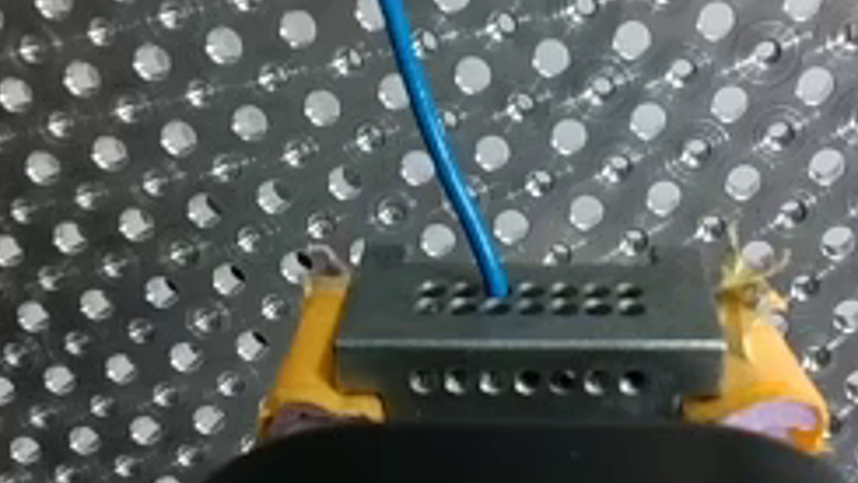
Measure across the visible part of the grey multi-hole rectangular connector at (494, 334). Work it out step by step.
Physical span ≈ 4.3 cm
Edges: (341, 334), (719, 334)
Apparent span = 719 - 341 = 378 px
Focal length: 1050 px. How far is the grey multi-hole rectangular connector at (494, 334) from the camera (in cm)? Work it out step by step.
Depth = focal length * physical span / apparent span = 1050 * 4.3 / 378 = 11.9 cm
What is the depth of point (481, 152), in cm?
26.6
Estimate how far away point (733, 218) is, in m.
0.264
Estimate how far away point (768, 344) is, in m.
0.125
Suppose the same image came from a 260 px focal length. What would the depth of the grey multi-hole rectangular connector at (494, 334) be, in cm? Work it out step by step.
Depth = focal length * physical span / apparent span = 260 * 4.3 / 378 = 3.0 cm
